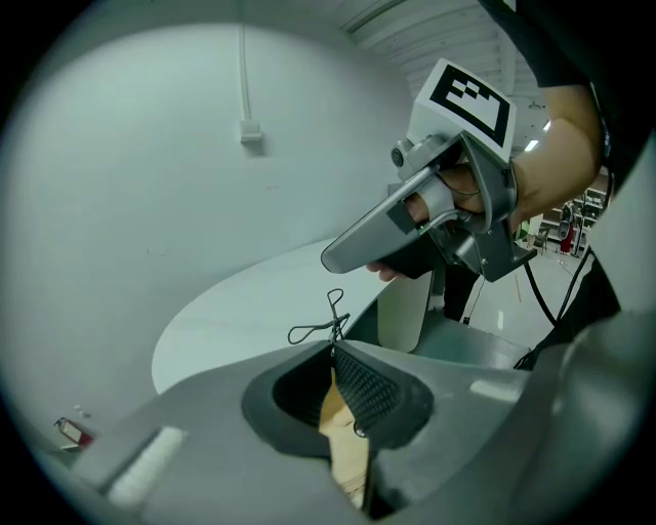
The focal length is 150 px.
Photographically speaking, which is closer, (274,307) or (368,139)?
(274,307)

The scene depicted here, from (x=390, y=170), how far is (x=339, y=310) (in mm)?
1299

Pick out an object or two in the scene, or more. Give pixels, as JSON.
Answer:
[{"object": "thin wire clip", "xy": [334, 324]}]

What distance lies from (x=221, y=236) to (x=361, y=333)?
1078mm

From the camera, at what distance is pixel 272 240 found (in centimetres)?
68.1

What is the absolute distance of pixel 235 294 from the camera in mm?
430

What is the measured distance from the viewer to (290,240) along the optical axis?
74.0cm

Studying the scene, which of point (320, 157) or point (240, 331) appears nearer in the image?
point (240, 331)

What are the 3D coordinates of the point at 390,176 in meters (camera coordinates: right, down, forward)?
(0.509, -0.732, 1.141)

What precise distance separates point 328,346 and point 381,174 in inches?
51.08

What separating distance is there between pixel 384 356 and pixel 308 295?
0.304m

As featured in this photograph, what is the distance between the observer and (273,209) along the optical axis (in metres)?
0.653

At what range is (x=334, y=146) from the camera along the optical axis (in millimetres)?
764

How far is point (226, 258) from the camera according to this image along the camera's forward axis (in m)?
0.571

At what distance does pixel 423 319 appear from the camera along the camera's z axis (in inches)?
43.14

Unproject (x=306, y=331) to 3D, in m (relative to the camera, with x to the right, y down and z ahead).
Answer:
(-0.040, 0.122, 0.265)

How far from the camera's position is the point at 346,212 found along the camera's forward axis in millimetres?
930

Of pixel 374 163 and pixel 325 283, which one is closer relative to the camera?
pixel 325 283
